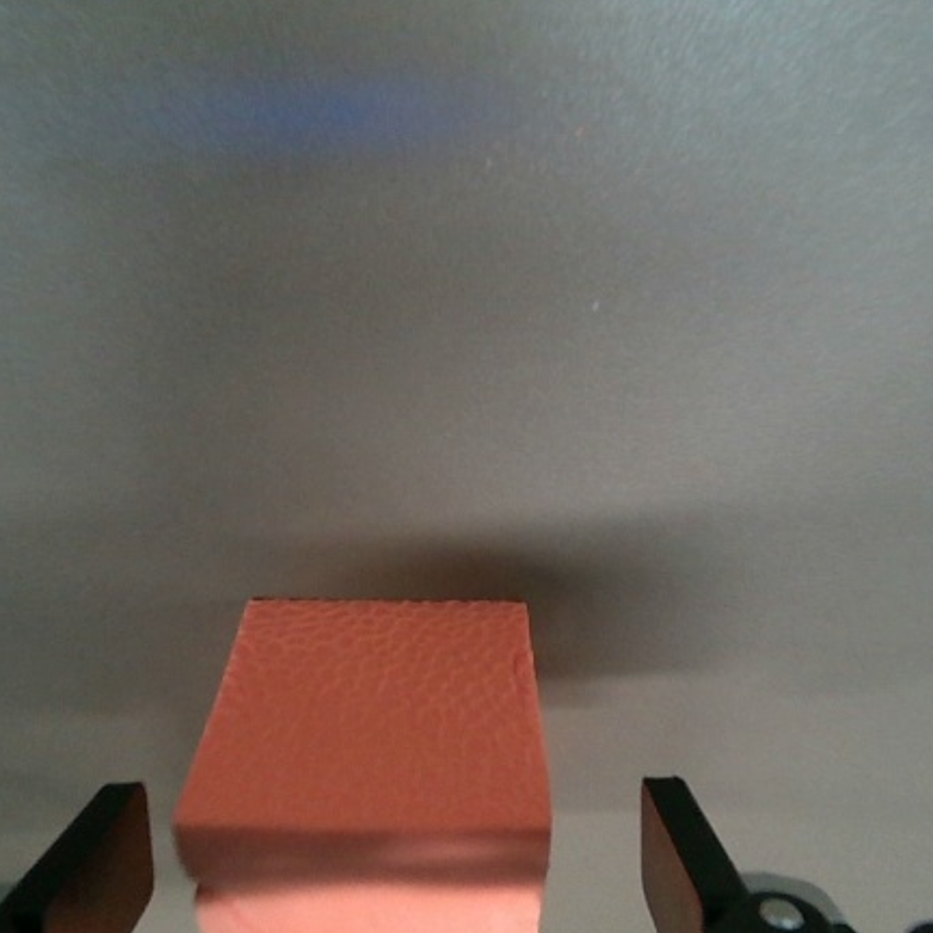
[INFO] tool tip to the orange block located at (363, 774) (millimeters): 35
